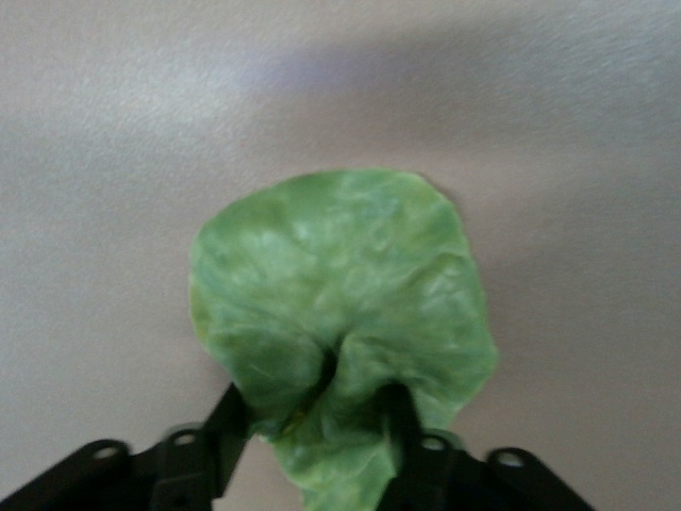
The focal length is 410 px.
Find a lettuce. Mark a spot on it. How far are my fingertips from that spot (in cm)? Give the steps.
Where the fingertips would meet: at (317, 416), depth ≈ 16.4 cm
Lettuce: at (334, 282), depth ≈ 12.5 cm
Ahead = object depth - fingertip depth = 12.5 - 16.4 = -3.9 cm
Right of the fingertips ≈ 0.8 cm
Down from the fingertips ≈ -5.5 cm
Distance = √(ahead² + right² + down²) = √((-3.9)² + 0.8² + (-5.5)²) = 6.8 cm
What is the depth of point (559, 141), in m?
0.12
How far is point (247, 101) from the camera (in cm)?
12.0
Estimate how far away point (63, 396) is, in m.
0.16
